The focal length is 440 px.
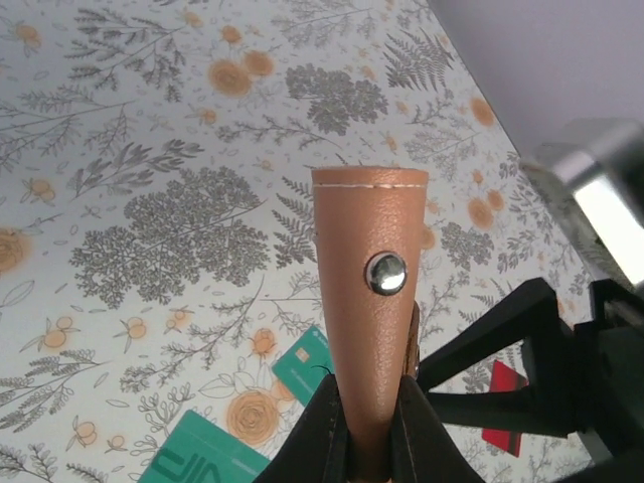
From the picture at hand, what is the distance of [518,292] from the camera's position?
17.4cm

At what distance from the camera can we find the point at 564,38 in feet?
1.89

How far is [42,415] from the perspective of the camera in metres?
0.28

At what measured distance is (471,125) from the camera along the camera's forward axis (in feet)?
1.90

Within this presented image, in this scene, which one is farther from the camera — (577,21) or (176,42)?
(577,21)

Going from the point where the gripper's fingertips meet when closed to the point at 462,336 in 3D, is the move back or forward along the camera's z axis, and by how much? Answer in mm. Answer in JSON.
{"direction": "forward", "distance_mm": 77}

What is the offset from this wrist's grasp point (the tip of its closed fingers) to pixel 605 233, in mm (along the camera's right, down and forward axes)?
(61, -36, 10)

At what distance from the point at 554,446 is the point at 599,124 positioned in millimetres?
460

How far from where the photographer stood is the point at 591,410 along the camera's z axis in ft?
0.53

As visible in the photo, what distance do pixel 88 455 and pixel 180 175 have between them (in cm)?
20.9

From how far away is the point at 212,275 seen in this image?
354 mm

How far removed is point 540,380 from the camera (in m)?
0.17

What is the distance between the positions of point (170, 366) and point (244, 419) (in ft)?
0.22

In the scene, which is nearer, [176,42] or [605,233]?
[605,233]

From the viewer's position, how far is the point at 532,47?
61.2cm

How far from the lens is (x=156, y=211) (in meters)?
0.35

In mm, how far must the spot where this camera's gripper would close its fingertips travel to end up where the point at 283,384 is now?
268

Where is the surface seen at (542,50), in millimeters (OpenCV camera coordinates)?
(322, -278, 603)

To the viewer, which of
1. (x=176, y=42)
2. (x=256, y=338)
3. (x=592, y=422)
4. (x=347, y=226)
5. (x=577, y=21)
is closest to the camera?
(x=347, y=226)

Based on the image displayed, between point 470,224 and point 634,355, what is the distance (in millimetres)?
407

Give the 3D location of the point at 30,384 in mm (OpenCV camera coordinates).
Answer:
(-177, 87, 281)

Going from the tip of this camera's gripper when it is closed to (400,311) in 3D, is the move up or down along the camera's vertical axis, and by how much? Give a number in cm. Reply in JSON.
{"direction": "up", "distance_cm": 2.3}

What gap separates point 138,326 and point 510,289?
15.82 inches

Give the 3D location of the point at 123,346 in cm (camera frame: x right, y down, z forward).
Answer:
(-13.5, 7.2, 31.0)

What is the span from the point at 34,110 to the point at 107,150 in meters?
0.05

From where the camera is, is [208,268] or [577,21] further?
[577,21]

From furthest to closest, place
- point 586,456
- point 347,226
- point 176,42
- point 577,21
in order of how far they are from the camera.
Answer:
1. point 577,21
2. point 586,456
3. point 176,42
4. point 347,226
